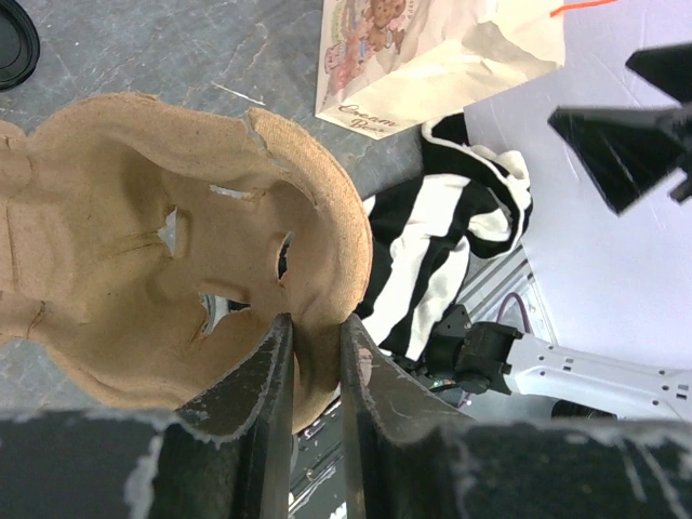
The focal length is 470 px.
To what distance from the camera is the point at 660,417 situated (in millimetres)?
473

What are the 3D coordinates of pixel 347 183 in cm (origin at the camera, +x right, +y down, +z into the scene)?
(0.0, -1.9, 11.9)

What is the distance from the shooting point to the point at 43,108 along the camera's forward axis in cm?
42.0

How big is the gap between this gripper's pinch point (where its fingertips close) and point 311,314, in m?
0.02

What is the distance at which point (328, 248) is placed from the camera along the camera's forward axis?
0.12m

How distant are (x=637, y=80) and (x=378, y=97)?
0.36 metres

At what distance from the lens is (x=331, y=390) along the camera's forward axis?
0.451ft

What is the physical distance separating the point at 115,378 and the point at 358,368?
0.10 m

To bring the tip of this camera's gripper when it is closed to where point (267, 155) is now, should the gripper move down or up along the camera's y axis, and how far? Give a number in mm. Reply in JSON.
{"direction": "up", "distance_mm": 45}

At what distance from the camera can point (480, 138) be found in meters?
0.83

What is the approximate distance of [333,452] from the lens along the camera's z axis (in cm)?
59.3

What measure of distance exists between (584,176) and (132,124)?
76.1 cm

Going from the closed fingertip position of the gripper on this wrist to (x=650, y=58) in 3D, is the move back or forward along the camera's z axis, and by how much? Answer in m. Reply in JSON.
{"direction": "forward", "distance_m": 0.189}

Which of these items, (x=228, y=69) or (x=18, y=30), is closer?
(x=18, y=30)

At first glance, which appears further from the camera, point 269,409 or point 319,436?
point 319,436

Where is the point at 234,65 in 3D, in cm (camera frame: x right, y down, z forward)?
(-13.2, -22.9, 54.4)

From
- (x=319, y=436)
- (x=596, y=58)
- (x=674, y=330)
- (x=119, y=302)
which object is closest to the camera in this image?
(x=119, y=302)

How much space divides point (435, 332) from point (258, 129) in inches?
23.82

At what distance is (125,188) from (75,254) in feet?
0.09

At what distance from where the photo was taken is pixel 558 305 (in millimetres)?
887

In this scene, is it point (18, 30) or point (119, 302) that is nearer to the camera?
point (119, 302)

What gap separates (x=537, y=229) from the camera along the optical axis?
84.1cm

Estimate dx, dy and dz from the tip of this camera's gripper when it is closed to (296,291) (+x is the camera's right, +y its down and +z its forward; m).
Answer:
(-0.005, -0.010, -0.011)

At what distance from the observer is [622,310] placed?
0.81 meters

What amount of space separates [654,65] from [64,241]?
386 millimetres

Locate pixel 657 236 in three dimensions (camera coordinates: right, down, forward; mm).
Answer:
(463, -35, 713)

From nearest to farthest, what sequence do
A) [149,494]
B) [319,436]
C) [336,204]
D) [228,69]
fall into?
[149,494] → [336,204] → [228,69] → [319,436]
